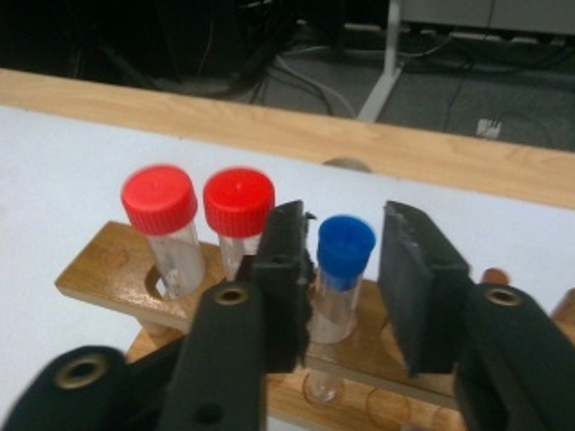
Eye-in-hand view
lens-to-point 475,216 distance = 27 cm
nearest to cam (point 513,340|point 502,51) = point 513,340
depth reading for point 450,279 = 7 cm
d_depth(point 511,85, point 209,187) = 139 cm
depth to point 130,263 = 16 cm
